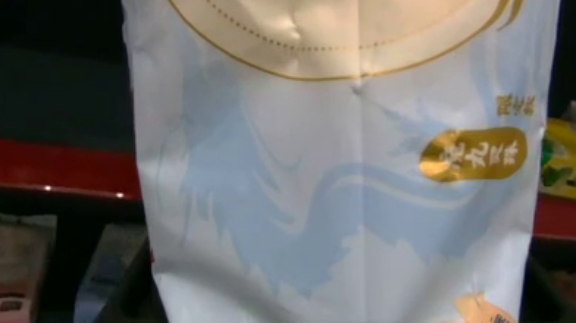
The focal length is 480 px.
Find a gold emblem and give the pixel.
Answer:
(473,156)

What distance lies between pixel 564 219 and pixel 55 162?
47.5 centimetres

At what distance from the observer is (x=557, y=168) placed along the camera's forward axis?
17.94 inches

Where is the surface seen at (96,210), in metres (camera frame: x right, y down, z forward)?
(-0.327, 0.085, 0.816)

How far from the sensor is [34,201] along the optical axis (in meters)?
0.781

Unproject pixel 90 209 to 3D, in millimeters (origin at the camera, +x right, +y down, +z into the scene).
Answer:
(-334, 82, 809)

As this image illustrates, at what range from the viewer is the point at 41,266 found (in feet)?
2.306

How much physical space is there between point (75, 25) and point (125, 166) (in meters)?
0.193

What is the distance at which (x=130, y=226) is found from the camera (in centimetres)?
79.0

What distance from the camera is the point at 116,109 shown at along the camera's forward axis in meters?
0.441

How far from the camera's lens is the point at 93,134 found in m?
0.410

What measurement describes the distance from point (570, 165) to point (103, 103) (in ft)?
1.433

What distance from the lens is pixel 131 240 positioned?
76.7 cm

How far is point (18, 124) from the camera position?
1.324ft
